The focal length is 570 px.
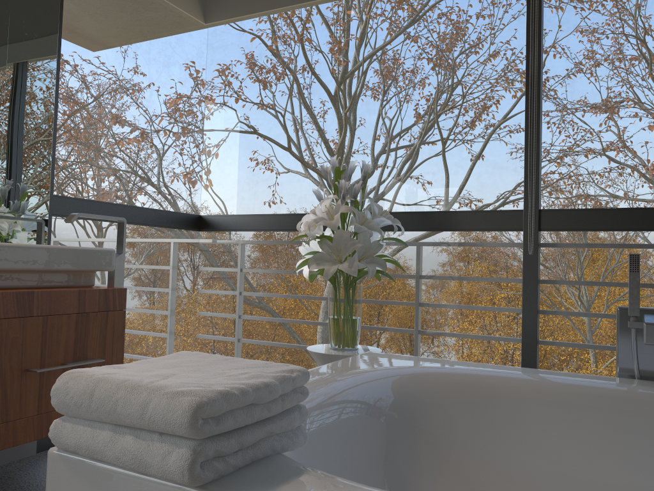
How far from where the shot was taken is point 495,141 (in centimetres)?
444

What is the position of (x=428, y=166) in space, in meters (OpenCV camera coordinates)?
(0.84, -0.61, 4.72)

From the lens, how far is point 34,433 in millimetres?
1814

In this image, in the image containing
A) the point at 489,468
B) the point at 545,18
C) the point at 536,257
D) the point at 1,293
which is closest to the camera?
the point at 489,468

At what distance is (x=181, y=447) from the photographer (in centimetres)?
78

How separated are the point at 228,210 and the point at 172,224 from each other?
2.74m

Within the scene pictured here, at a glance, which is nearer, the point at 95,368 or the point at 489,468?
the point at 95,368

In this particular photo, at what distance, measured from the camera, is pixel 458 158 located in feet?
14.9

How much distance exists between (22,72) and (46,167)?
0.38 m

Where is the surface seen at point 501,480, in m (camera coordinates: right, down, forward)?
(0.49, 0.67, 1.59)

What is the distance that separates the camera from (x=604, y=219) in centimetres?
229

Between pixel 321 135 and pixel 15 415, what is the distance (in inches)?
489

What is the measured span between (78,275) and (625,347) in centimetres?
188

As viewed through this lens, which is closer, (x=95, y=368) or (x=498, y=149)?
(x=95, y=368)

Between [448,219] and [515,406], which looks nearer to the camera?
[515,406]

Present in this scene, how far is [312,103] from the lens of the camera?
17.6 feet

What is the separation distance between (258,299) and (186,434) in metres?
14.8

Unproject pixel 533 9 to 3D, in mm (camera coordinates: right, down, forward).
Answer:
(891, -993, 2442)

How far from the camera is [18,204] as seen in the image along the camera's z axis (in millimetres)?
2252

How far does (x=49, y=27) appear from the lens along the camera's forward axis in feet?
7.77

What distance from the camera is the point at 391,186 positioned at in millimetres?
16182

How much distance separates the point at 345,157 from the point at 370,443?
13.9m

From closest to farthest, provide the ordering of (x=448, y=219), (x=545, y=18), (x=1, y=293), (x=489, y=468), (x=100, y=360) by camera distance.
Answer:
(x=489, y=468) → (x=1, y=293) → (x=100, y=360) → (x=448, y=219) → (x=545, y=18)
